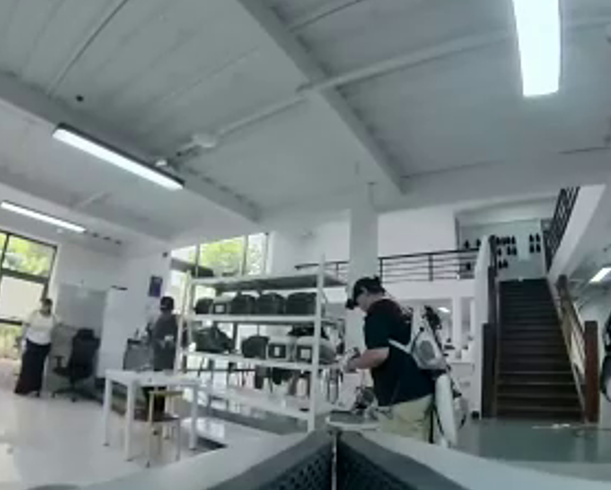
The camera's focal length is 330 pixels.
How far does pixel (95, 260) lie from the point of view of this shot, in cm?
489.5cm.

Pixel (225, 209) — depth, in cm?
380.6cm.

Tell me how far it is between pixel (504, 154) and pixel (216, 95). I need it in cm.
244.5cm.

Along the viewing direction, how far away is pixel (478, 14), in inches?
57.6in.

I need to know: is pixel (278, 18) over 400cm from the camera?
No.

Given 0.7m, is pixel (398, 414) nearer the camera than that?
No.

